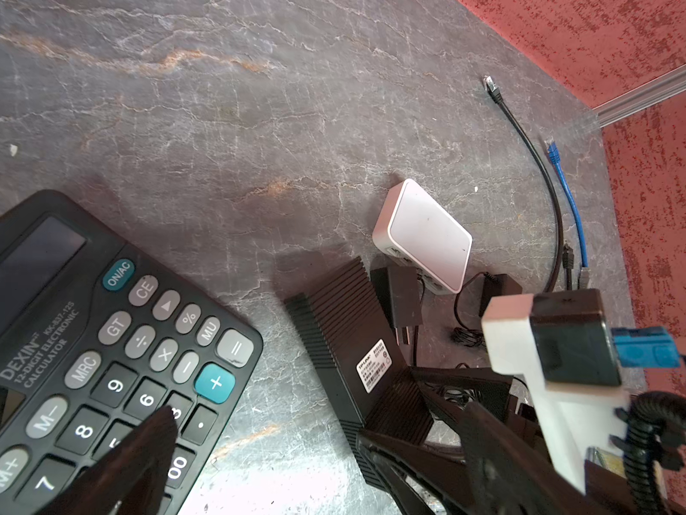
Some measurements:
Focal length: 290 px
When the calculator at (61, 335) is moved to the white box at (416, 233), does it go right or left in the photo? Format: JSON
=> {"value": "right"}
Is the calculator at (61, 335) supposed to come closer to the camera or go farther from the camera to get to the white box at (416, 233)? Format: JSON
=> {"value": "farther"}
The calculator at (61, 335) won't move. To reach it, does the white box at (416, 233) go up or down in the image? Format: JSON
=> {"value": "down"}
